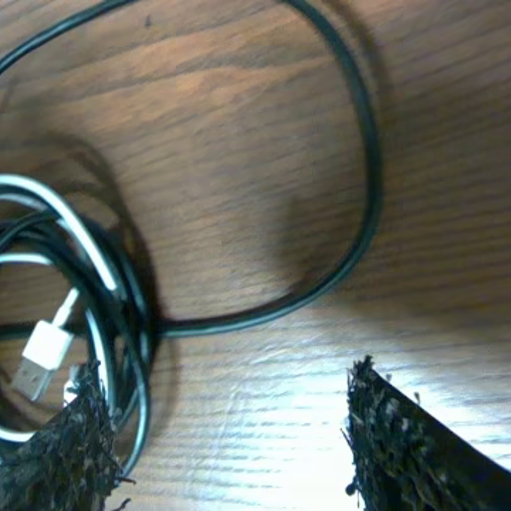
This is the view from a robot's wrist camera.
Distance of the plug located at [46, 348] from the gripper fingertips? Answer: 9.5 cm.
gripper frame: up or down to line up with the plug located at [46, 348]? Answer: Down.
